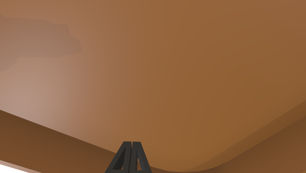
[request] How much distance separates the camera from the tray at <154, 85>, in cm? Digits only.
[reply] 20.7
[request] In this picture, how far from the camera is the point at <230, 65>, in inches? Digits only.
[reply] 7.6
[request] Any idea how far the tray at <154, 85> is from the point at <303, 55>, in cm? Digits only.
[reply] 11.1
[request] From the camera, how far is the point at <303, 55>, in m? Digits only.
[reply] 0.185
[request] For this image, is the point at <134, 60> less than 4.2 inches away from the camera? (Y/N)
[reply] N
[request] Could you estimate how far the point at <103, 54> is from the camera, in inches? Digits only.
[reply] 7.4
